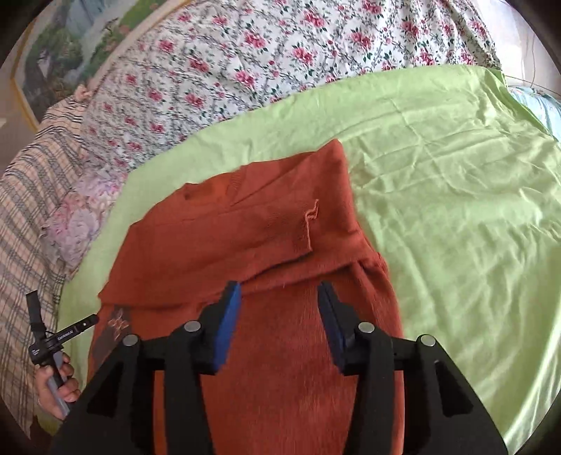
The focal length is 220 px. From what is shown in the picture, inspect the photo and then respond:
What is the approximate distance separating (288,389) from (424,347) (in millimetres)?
109

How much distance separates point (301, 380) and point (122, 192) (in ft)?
2.573

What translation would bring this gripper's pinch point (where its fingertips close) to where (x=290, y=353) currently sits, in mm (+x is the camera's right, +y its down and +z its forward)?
(8, 56, 16)

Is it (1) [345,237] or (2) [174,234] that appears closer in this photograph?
(1) [345,237]

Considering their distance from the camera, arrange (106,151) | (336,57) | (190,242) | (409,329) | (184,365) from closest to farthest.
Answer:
1. (184,365)
2. (409,329)
3. (190,242)
4. (336,57)
5. (106,151)

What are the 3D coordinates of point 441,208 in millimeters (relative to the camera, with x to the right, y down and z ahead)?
(163, -23, 170)

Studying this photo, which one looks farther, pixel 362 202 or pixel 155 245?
pixel 155 245

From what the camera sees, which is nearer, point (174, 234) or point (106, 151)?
point (174, 234)

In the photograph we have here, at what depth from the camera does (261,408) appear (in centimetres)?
12.4

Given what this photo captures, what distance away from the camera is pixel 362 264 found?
0.162 m

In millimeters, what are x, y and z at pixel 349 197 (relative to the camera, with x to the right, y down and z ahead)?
(76, -37, 220)

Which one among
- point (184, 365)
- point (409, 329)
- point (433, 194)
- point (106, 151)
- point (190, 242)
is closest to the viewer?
point (184, 365)

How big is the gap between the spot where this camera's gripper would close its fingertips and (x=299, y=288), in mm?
55

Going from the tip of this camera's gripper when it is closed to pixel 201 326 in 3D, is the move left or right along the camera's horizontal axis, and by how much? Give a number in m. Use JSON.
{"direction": "left", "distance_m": 0.032}

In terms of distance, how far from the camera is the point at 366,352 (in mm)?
66

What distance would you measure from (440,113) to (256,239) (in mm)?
372

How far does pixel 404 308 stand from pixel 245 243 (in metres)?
0.192

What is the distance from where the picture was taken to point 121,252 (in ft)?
1.249

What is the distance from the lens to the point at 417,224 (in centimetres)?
17.5

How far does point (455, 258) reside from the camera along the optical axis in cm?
13.6

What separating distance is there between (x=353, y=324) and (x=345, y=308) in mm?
11

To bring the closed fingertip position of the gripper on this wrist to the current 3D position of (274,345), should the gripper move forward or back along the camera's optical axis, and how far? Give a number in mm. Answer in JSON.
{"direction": "forward", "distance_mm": 27}

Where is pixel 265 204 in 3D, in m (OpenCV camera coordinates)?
(-0.017, -0.036, 0.287)

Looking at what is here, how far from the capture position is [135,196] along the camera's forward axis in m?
0.542

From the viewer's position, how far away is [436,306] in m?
0.123

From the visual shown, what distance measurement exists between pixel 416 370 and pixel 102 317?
0.462 metres

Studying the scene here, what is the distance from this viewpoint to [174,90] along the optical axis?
0.424 metres
